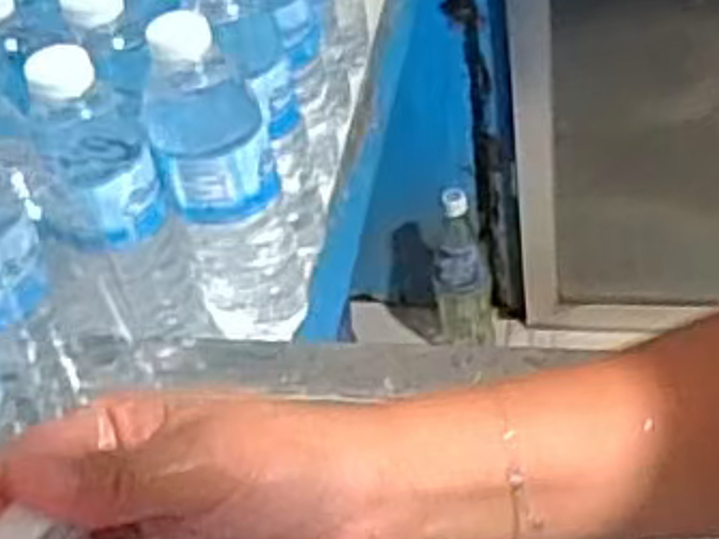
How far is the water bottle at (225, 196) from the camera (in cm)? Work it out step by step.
Edges: (169, 12), (275, 338)
Physical size ~ 19.0 cm
Apparent size = sqrt((275 - 169)**2 + (338 - 12)**2) = 343 px
Focal length ~ 1230 px
Depth = focal length * physical size / apparent size = 1230 * 19.0 / 343 = 68.1 cm
